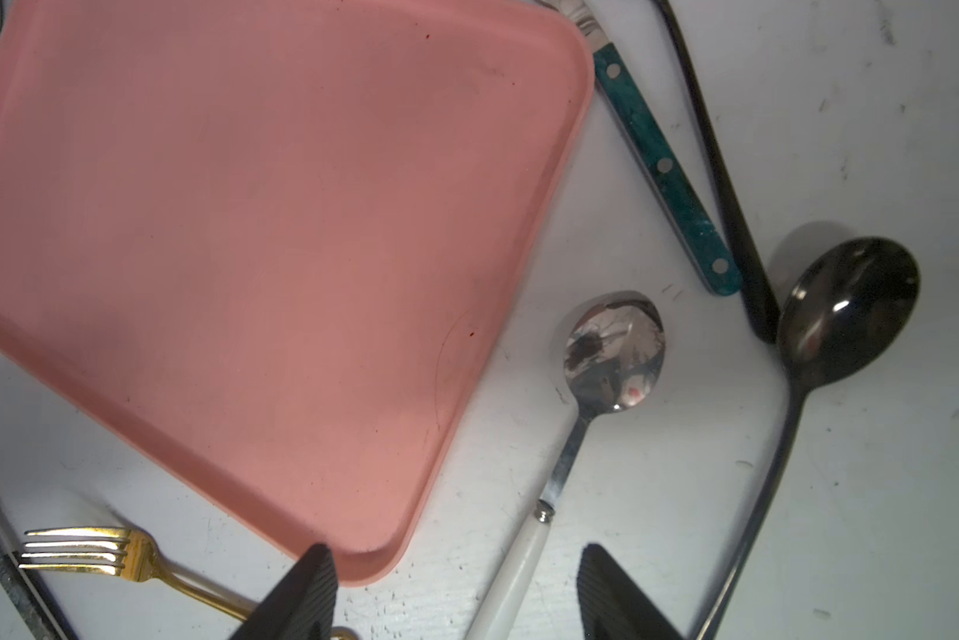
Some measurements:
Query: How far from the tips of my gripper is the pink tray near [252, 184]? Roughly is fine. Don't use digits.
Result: two hundred eighteen millimetres
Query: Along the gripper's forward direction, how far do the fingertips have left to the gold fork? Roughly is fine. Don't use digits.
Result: ninety-six millimetres
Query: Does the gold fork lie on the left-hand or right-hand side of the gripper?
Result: left
